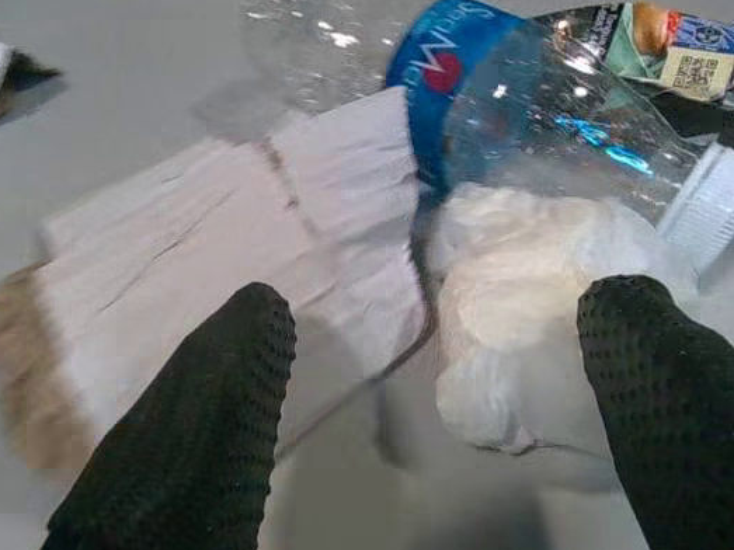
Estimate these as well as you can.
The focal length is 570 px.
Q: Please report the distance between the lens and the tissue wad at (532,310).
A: Approximately 112 mm
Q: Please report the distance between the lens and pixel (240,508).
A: Approximately 73 mm
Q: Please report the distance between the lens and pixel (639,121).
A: Approximately 140 mm
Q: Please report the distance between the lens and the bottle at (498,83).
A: Approximately 138 mm
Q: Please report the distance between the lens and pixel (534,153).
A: Approximately 141 mm
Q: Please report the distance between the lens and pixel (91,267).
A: Approximately 133 mm
